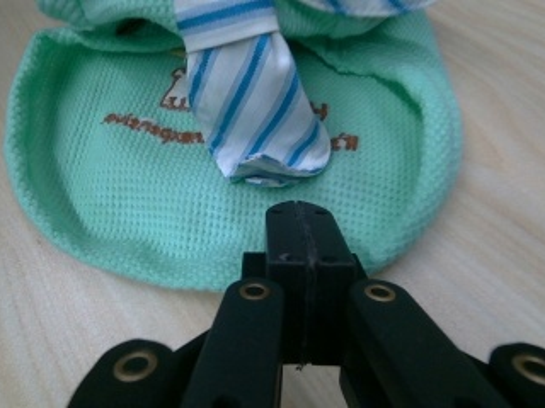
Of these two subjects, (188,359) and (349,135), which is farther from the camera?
(349,135)

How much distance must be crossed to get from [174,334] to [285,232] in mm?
56

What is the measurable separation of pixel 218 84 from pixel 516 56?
0.122m

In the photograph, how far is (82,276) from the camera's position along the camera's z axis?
123 mm

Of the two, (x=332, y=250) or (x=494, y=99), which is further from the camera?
(x=494, y=99)

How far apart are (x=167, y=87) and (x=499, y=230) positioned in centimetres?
13.4

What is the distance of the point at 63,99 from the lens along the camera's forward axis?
152 millimetres

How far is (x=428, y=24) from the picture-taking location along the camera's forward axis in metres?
0.155

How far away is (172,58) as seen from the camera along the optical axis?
0.158m

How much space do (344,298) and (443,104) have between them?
0.095 meters

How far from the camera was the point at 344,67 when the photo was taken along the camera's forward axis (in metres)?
0.149

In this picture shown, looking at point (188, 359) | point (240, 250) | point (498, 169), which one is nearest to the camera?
point (188, 359)

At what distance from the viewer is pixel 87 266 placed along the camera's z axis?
0.410 ft

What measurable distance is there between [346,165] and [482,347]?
69mm

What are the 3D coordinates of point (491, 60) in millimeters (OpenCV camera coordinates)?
(88, -58, 152)

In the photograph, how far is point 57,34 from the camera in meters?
0.149

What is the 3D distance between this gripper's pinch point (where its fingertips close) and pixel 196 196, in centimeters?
3.6

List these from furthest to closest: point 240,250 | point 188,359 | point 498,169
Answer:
1. point 498,169
2. point 240,250
3. point 188,359

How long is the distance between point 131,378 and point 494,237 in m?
0.115

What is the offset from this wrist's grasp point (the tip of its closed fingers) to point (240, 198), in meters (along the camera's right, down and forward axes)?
(-0.016, -0.009, 0.017)

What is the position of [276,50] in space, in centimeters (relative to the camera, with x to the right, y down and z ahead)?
(0.1, -4.8, 11.6)

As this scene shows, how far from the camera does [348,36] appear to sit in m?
0.149

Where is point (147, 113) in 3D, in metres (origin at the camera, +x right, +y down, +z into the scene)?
(-0.051, -0.037, 0.148)

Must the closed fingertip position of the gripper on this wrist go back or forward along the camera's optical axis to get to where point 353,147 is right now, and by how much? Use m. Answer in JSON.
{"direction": "forward", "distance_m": 0.024}

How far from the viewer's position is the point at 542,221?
0.399ft

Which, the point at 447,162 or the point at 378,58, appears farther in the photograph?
the point at 378,58

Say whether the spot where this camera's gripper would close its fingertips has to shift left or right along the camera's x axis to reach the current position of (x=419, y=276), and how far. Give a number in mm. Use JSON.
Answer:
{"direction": "right", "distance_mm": 41}
